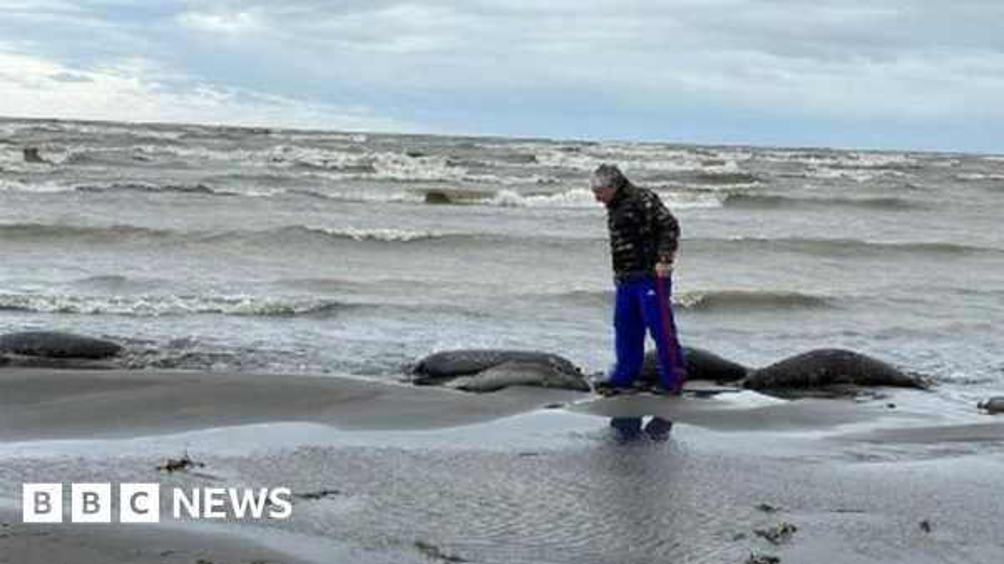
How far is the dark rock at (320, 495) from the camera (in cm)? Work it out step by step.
Edges: (294, 497), (341, 492)
Physical size ≈ 22.9 cm
Size in pixels = √((341 − 294)² + (497 − 492)²) = 47 px
Focal length ≈ 1370 px
Depth = focal length × physical size / size in pixels = 1370 × 22.9 / 47 = 667.5 cm
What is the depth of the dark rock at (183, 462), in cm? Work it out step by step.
Edges: (157, 470), (199, 461)
Physical size ≈ 22.8 cm
Size in pixels = √((199 − 157)² + (470 − 461)²) = 43 px
Depth = focal length × physical size / size in pixels = 1370 × 22.8 / 43 = 726.4 cm
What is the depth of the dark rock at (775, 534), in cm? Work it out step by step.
Edges: (756, 536), (797, 526)
Physical size ≈ 18.8 cm
Size in pixels = √((797 − 756)² + (536 − 526)²) = 42 px
Depth = focal length × physical size / size in pixels = 1370 × 18.8 / 42 = 613.2 cm
